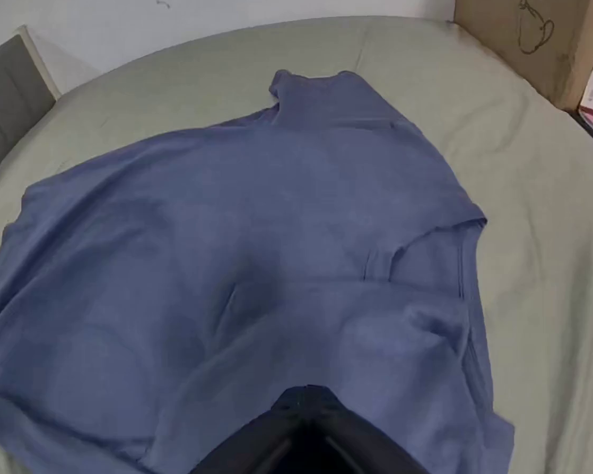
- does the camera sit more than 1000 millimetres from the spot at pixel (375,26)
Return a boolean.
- False
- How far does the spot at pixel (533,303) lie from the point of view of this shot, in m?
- Around 0.192 metres.
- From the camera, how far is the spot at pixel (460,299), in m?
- Around 0.196 metres.
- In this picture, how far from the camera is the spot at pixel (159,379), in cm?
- Around 19.1 centimetres.
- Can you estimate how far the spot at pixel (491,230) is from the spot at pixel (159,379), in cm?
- Around 30.6 centimetres.
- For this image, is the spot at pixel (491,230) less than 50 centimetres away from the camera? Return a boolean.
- True
